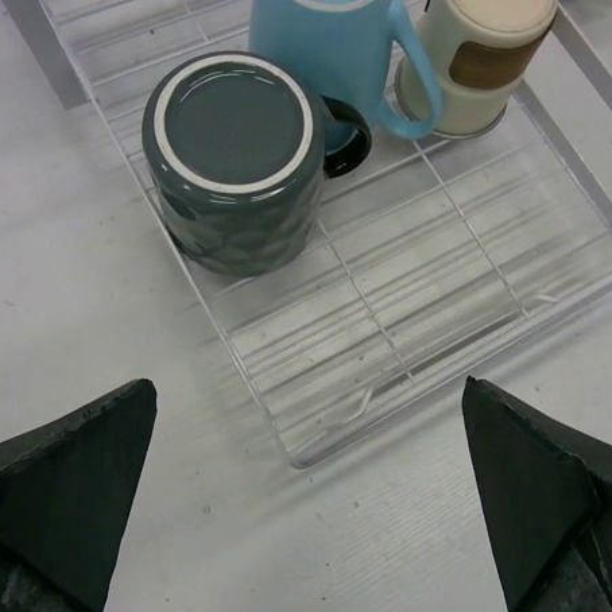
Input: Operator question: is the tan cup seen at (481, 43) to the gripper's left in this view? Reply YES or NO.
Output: NO
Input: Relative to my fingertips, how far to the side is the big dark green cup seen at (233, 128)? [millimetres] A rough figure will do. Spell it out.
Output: thirty-five millimetres left
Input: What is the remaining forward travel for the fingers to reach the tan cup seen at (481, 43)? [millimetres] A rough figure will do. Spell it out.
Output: two hundred nine millimetres
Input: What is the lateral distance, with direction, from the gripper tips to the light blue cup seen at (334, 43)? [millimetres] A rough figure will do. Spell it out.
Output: ten millimetres right
